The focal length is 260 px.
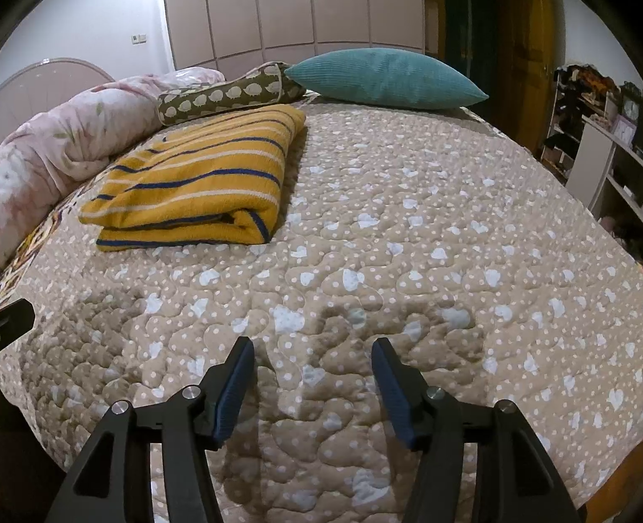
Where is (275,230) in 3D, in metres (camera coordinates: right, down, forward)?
(-0.036, -0.024, 0.199)

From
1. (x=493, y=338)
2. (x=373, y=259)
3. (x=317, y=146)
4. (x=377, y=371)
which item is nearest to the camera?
(x=377, y=371)

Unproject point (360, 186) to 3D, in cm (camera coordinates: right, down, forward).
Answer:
(3.8, -7.2, 23.9)

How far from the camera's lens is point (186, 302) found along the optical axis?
6.04 inches

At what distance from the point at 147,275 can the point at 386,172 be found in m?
0.249

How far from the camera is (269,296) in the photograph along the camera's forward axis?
0.154m

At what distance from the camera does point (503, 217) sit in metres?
0.201

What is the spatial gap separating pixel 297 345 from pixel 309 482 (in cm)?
7.3

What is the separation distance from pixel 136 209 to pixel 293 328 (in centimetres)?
18.6

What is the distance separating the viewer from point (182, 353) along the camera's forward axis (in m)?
0.128

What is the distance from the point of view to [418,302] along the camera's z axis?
0.145 metres

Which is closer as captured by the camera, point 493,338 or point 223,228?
point 493,338

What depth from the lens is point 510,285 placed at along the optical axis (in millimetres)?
148

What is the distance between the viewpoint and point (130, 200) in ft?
0.617

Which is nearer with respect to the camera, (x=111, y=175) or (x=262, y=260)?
(x=262, y=260)

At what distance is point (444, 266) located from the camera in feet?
0.539

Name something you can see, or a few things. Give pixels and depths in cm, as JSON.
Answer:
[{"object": "bedspread", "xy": [420, 221], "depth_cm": 19.9}]

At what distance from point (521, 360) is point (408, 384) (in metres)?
0.096
